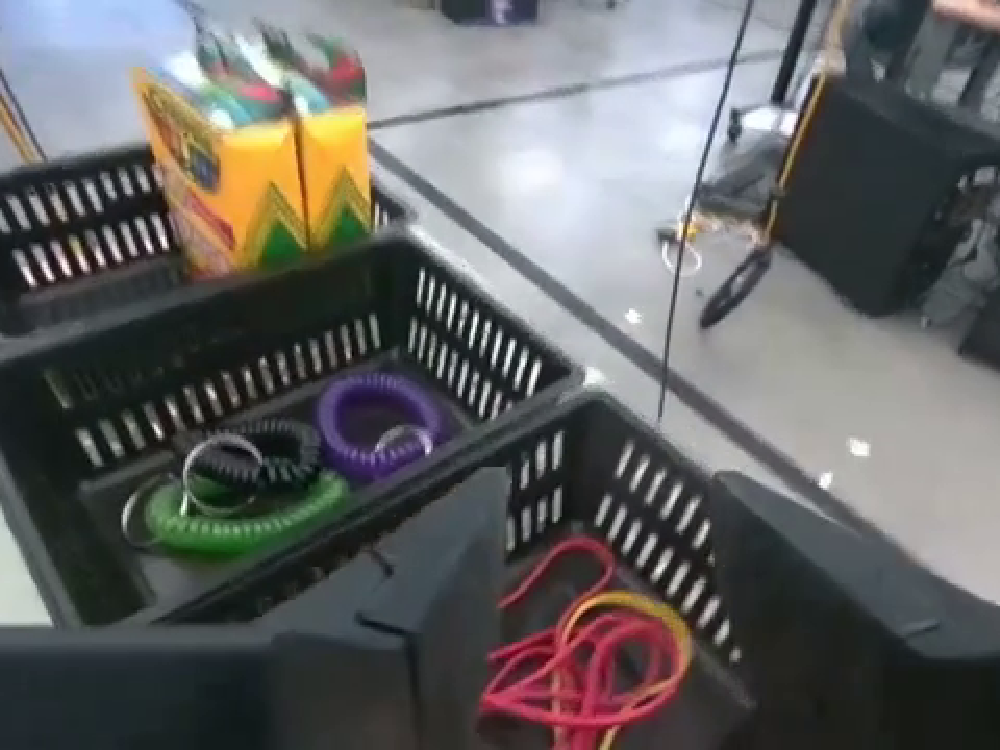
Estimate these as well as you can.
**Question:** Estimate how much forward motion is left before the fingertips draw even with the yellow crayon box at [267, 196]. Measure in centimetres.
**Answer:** about 15.8 centimetres

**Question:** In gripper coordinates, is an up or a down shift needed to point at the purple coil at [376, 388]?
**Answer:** down

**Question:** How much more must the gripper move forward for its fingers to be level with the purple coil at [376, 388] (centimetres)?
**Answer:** about 16.0 centimetres

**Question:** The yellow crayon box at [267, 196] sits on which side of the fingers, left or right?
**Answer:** left

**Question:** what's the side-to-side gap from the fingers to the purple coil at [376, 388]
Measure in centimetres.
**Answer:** left 8.4 centimetres

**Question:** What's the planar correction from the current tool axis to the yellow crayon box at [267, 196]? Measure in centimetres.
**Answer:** left 11.7 centimetres, up 3.2 centimetres

